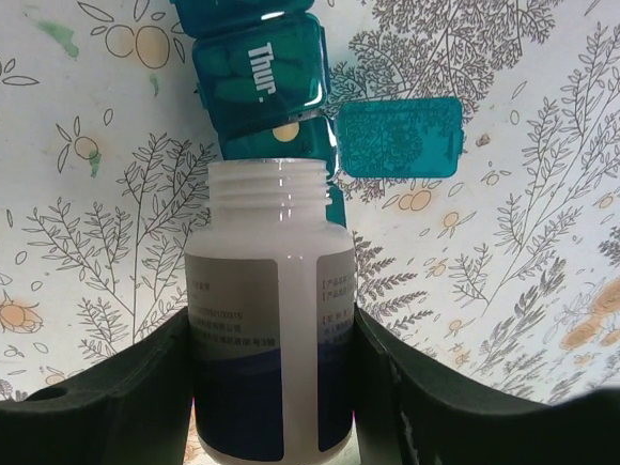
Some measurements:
As for the teal pill organiser at <262, 75> and the white pill bottle at <269, 269>, the farther away is the teal pill organiser.
Measured across, the lid at <388, 138> comes to 1 inch.
The actual distance between the white pill bottle at <269, 269> and the lid at <388, 138> is close to 3 inches.
